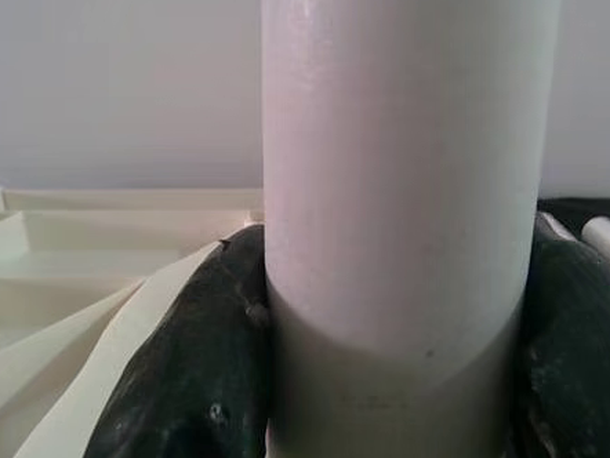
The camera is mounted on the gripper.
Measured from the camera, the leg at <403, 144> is 5.9 cm away.
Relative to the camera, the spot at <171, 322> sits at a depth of 6.8 cm.
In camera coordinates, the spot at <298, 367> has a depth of 7.2 cm.
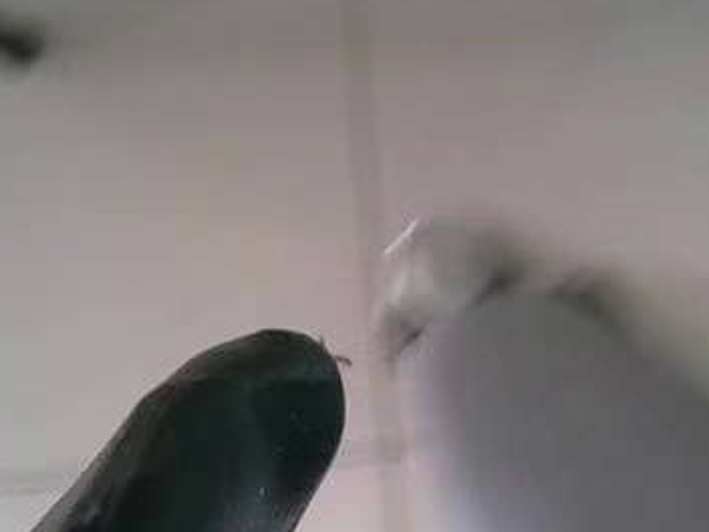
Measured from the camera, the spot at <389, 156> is 64.7 cm away.
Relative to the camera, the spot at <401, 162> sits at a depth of 64.5 cm.
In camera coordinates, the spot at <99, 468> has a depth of 7.2 cm.
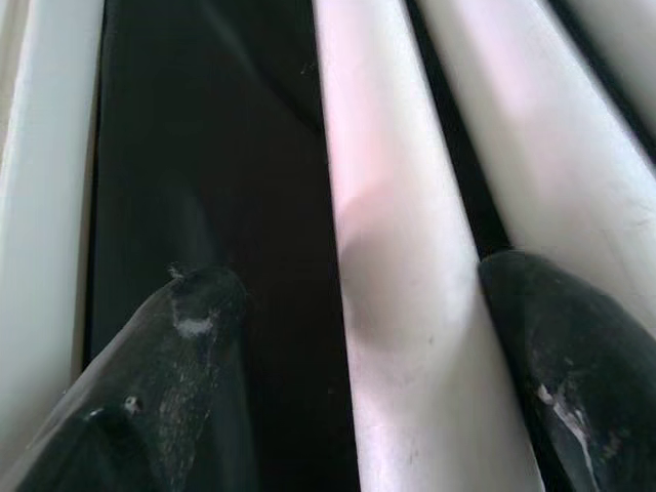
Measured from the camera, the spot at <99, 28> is 16.5 cm away.
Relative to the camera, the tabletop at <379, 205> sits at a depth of 10.3 cm.
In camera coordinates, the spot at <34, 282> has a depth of 10.6 cm.
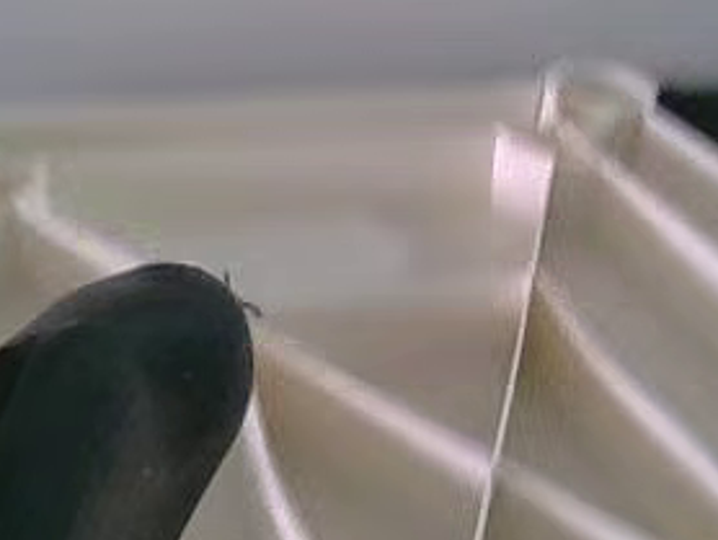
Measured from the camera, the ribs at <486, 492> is 26.2 cm away.
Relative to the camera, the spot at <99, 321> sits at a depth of 8.4 cm.
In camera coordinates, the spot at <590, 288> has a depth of 39.2 cm.
